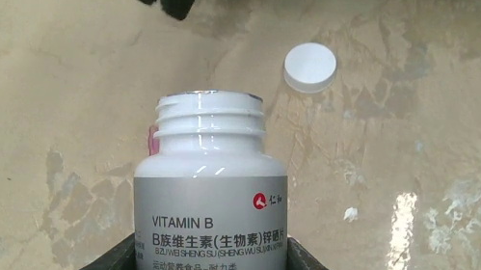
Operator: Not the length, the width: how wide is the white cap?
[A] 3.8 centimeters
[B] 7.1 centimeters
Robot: A
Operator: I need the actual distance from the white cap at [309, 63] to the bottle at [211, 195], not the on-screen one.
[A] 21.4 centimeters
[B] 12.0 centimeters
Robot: A
